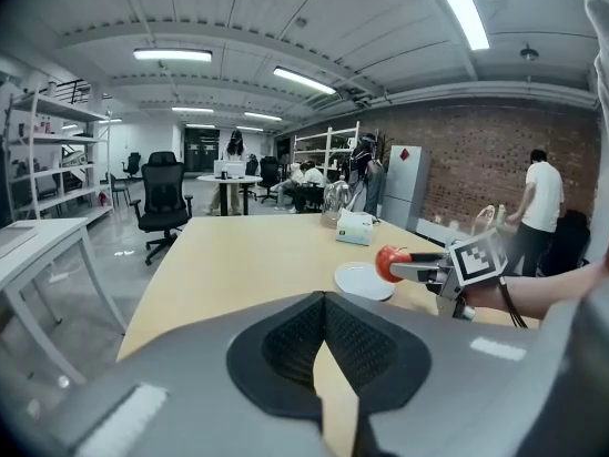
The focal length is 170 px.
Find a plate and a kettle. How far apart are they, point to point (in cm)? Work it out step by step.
Plate: at (358, 280), depth ≈ 38.9 cm
Kettle: at (336, 194), depth ≈ 74.5 cm
Gap in the image plane ≈ 25.2 cm
Depth gap = 74.5 − 38.9 = 35.6 cm
Straight-line distance = √(gap in the image plane² + depth gap²) = √(25.2² + 35.6²) = 43.6 cm
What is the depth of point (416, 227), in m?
2.791
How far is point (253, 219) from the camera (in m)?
0.736
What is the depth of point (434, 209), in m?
2.519
